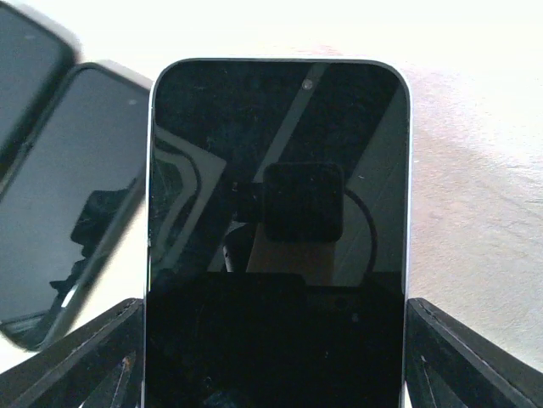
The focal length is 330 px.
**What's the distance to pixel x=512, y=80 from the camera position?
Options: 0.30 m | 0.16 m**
0.16 m

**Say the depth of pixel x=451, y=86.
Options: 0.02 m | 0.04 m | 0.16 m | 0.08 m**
0.16 m

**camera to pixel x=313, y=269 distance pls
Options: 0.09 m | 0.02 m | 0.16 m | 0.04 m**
0.09 m

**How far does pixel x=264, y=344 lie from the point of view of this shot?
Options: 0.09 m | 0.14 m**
0.09 m

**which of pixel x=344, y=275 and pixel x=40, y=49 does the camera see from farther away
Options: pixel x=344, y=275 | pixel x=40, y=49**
pixel x=40, y=49

